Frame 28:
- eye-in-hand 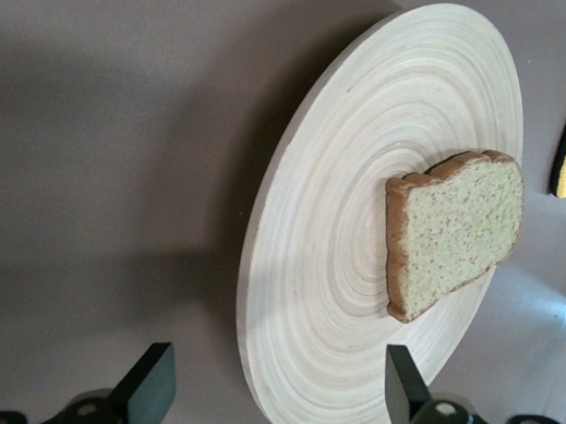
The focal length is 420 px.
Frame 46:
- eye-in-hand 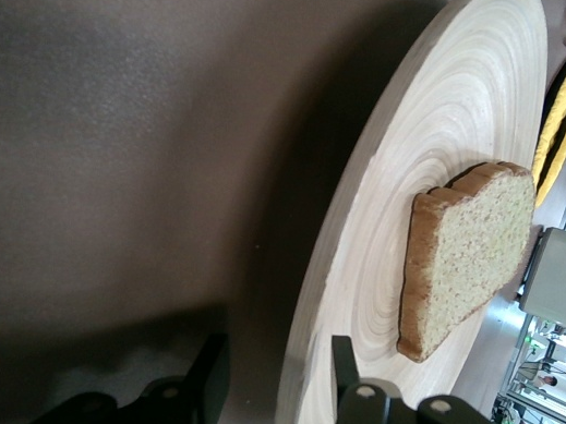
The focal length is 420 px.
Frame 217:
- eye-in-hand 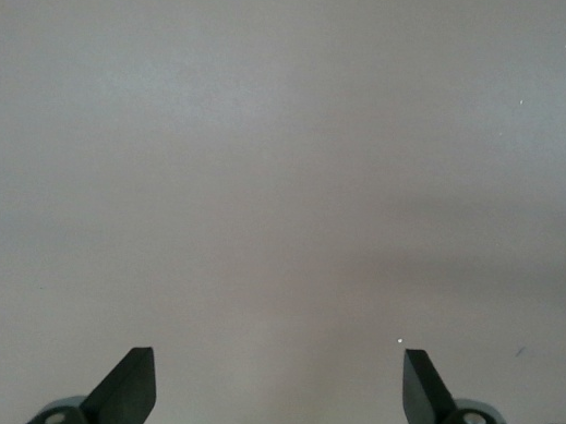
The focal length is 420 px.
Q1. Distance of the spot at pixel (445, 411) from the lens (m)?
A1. 0.112

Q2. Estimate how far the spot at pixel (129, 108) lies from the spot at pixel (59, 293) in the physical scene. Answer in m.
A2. 0.319

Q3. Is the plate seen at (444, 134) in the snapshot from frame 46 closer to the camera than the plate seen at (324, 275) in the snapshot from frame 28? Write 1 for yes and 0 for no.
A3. 1

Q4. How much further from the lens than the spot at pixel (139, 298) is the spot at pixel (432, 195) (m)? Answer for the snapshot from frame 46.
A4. 0.121

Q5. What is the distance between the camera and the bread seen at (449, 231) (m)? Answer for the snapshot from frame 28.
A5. 0.325

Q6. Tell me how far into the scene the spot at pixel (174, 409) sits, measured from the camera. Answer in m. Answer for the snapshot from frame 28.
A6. 0.239

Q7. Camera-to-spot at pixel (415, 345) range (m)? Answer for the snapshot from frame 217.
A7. 0.649

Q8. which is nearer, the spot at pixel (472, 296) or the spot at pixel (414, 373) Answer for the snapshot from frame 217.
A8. spot at pixel (414, 373)

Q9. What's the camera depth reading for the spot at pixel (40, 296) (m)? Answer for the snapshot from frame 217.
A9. 0.697

